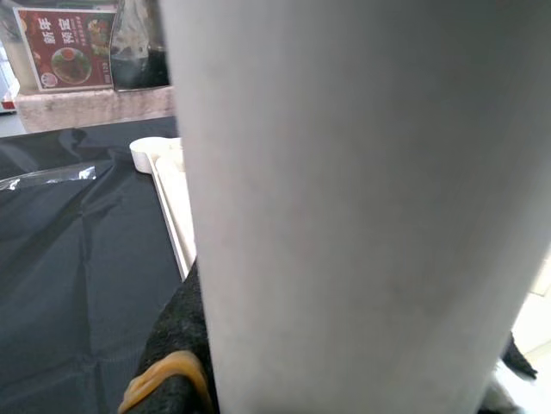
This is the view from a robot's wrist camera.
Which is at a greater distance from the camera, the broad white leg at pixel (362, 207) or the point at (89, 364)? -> point at (89, 364)
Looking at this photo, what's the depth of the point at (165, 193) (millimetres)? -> 397
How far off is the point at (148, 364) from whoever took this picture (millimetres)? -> 65
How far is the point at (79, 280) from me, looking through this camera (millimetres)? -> 312
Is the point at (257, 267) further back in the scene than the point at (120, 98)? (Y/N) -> N
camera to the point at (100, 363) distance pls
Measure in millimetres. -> 243
